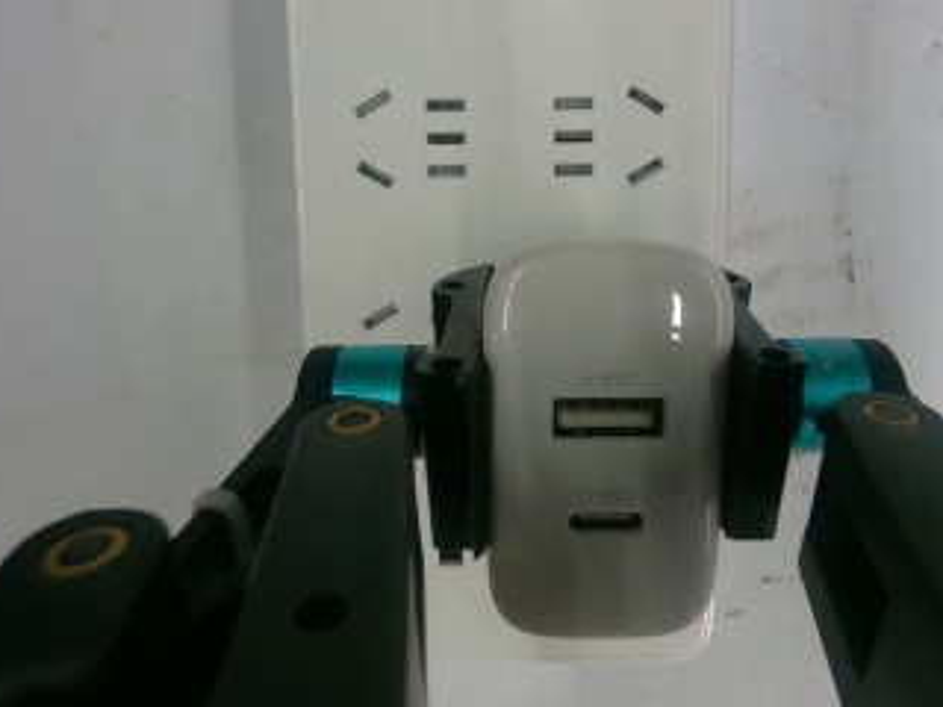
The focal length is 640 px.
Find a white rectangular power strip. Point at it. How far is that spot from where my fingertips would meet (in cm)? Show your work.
Where the fingertips would meet: at (583, 390), depth: about 11.2 cm
White rectangular power strip: at (514, 122), depth: about 12.6 cm
Ahead = object depth - fingertip depth = 12.6 - 11.2 = 1.4 cm
Right of the fingertips: about -1.2 cm
Down from the fingertips: about -5.2 cm
Straight-line distance = sqrt(ahead^2 + right^2 + down^2) = sqrt(1.4^2 + (-1.2)^2 + (-5.2)^2) = 5.5 cm
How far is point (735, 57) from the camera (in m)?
0.15
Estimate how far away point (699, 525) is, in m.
0.10
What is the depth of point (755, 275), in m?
0.16
